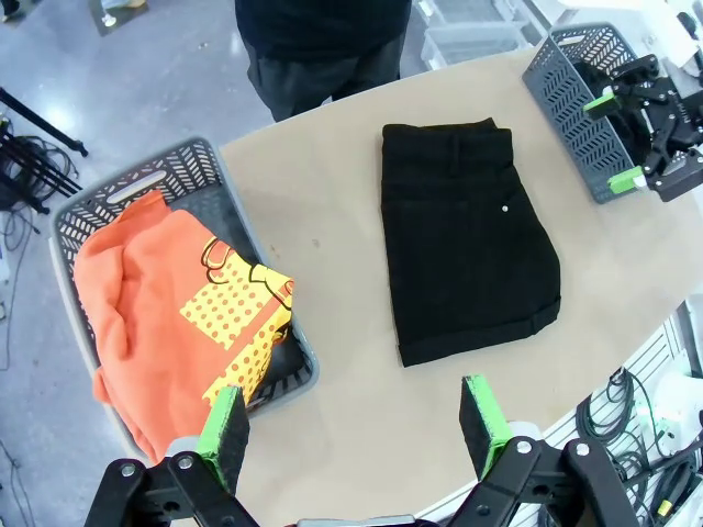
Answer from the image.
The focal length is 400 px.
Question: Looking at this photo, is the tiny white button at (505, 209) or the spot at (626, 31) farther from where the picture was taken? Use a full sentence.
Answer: Comparing the spot at (626, 31) and the tiny white button at (505, 209), the more distant object is the spot at (626, 31).

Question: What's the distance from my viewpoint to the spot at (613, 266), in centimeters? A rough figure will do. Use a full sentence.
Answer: The distance from the camera to the spot at (613, 266) is 59 centimeters.

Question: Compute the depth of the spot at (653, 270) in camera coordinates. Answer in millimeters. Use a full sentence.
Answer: In this image, the depth of the spot at (653, 270) is roughly 600 millimeters.

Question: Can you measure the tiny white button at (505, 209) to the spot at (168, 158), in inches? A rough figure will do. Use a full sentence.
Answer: The direct distance between the tiny white button at (505, 209) and the spot at (168, 158) works out to 18 inches.

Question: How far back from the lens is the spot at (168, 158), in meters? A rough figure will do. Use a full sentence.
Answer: Relative to the camera, the spot at (168, 158) sits at a depth of 0.42 meters.

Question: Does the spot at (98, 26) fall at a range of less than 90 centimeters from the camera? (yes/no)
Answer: no

